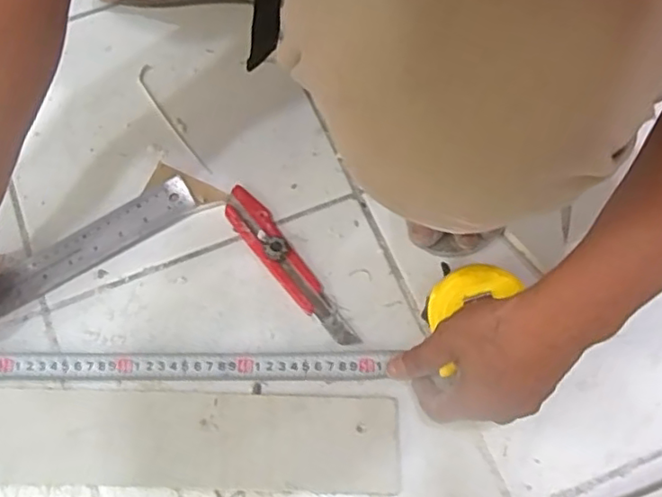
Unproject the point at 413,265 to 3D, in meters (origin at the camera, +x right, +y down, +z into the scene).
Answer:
(0.070, 0.015, 0.546)

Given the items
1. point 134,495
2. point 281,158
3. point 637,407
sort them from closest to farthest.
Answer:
point 134,495, point 637,407, point 281,158

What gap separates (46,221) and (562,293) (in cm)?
42.9

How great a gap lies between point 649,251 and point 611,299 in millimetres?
36

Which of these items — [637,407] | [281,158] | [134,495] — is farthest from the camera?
[281,158]

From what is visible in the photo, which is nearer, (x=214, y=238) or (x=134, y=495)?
(x=134, y=495)

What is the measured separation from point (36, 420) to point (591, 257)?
16.79 inches

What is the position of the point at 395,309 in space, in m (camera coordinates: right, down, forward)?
(0.053, 0.053, 0.533)

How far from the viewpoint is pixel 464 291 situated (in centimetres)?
47.2

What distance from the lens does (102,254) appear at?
52.2cm

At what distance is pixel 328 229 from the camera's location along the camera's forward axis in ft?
1.821

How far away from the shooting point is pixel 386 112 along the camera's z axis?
0.212 metres

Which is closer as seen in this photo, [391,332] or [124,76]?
[391,332]

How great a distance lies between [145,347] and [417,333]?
9.13 inches

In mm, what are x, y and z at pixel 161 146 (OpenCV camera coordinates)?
(-163, -97, 567)

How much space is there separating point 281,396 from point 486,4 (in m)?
0.368

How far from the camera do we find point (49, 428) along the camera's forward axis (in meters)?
0.470

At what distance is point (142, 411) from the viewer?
1.565ft

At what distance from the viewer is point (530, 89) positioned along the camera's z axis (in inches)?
7.99

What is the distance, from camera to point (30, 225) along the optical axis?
0.529 m

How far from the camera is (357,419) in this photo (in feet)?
1.589

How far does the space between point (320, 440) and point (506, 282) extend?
186 millimetres

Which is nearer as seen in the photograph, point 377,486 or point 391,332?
point 377,486
